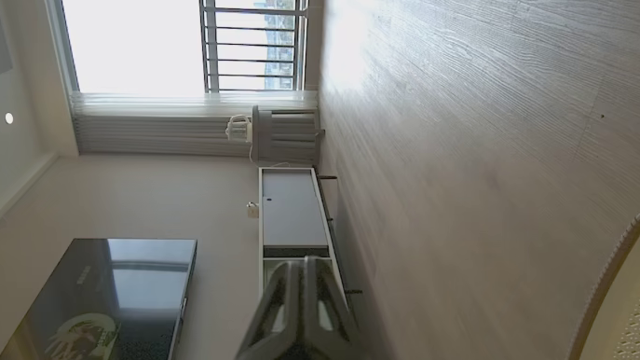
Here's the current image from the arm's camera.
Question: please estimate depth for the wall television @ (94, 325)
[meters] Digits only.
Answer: 2.02

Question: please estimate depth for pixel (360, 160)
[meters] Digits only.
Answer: 2.32

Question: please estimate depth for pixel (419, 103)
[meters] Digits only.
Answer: 1.46

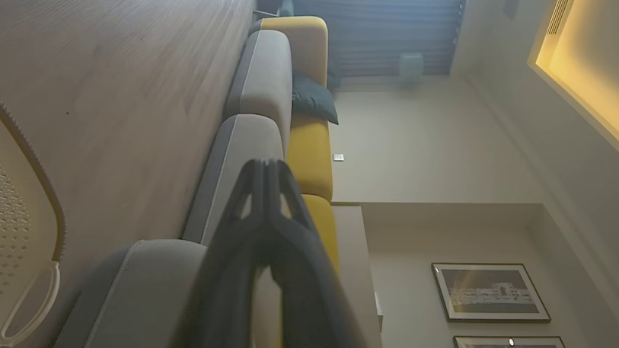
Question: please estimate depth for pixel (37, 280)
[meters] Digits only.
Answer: 0.48

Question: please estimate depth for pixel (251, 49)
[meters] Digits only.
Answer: 2.43

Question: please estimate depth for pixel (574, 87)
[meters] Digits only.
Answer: 2.90

